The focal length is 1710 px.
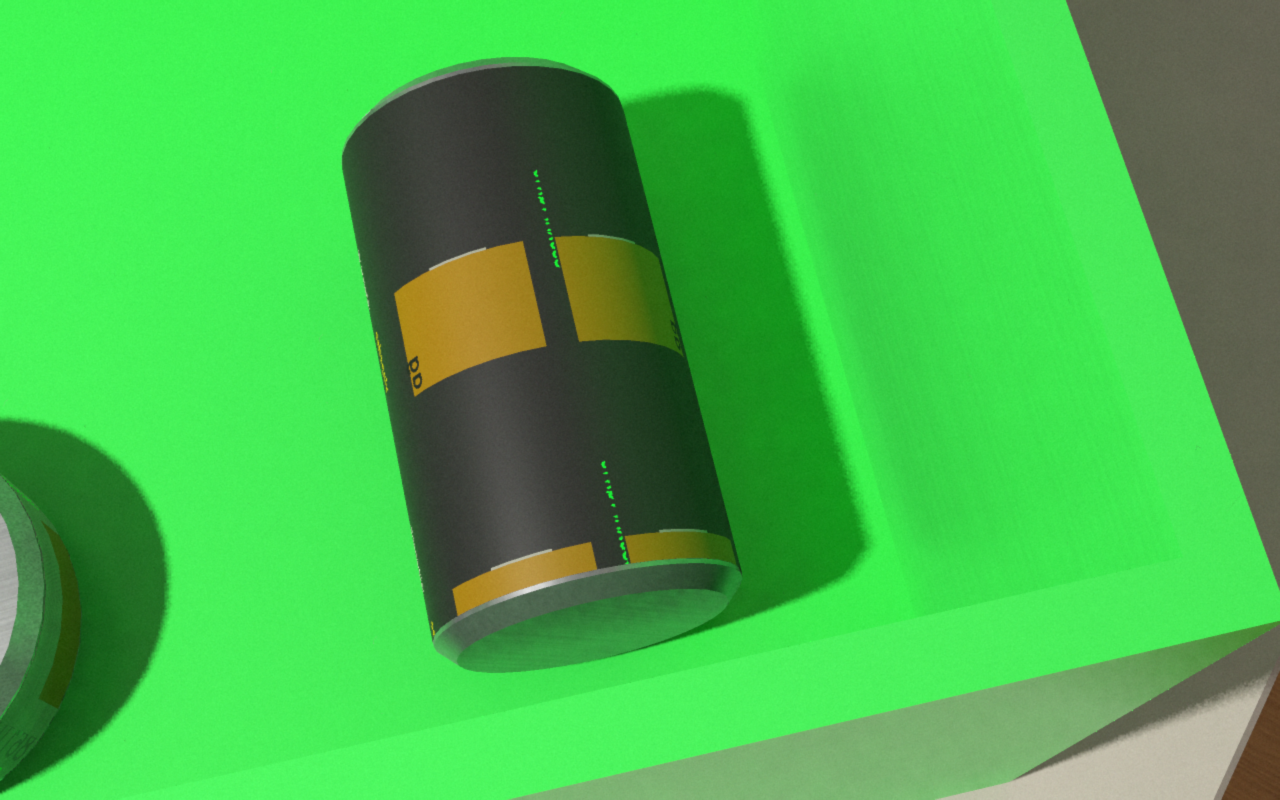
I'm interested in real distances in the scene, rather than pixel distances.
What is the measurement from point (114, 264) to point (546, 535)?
0.507 feet

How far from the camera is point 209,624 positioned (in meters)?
0.389

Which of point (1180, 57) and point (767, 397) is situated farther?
point (1180, 57)

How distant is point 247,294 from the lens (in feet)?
1.367

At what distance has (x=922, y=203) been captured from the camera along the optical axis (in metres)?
0.313

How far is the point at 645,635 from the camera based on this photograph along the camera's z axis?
0.371m

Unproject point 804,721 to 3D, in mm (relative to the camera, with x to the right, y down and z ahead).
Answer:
(21, 41, 217)

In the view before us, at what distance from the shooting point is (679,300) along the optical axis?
1.369 ft

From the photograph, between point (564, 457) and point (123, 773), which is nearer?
point (564, 457)

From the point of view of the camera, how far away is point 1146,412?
0.759 ft

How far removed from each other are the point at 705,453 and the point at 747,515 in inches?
1.85

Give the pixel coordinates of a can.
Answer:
(534,369)

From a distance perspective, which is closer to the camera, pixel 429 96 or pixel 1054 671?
pixel 1054 671

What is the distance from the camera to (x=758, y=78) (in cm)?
43.8

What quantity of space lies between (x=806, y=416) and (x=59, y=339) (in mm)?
181

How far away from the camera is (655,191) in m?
0.427

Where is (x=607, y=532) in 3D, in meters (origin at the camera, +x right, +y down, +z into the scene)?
(-0.006, 0.026, 0.330)

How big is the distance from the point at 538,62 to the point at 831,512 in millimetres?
124
